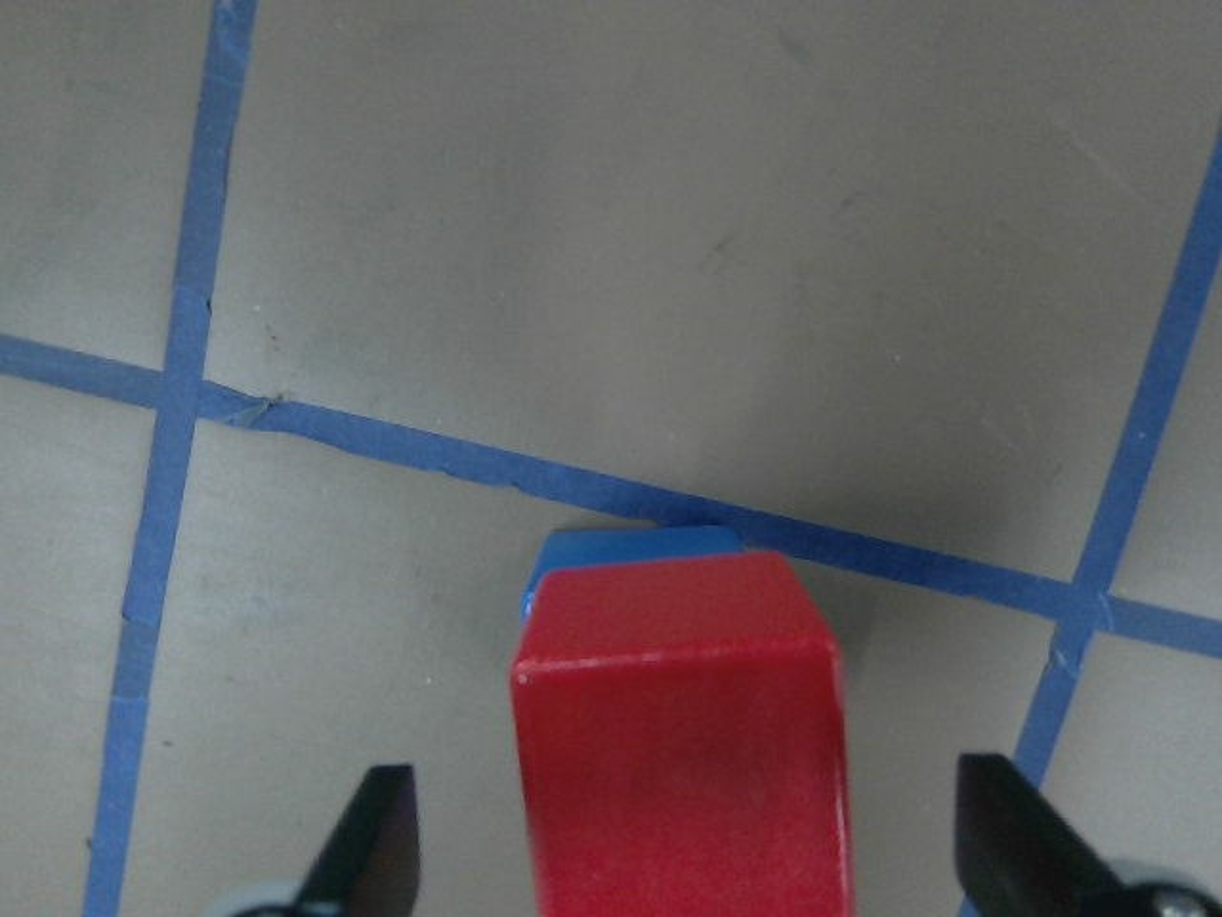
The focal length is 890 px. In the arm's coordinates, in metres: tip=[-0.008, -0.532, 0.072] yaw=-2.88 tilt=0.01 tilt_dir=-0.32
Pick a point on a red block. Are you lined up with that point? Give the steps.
Red block: pixel (678, 747)
Spot straight below the gripper: (680, 778)
Gap right in the picture ≈ -0.001 m
Gap up in the picture ≈ 0.017 m
Picture right, in the arm's axes = (cos(yaw), sin(yaw)) = (cos(-2.88), sin(-2.88)) = (-0.966, -0.259)
Picture up, in the arm's axes = (-sin(yaw), cos(yaw)) = (0.259, -0.966)
Move = gap right × picture right + gap up × picture up = -0.001 × (-0.966, -0.259) + 0.017 × (0.259, -0.966) = (0.005, -0.016) m
Target = tip + move = (-0.008, -0.532) + (0.005, -0.016) = (-0.003, -0.548) m
Distance to move = √(0.005² + (-0.016)²) = 0.017 m
Lined up (within 0.02 m)? 0.017 < 0.02, so yes
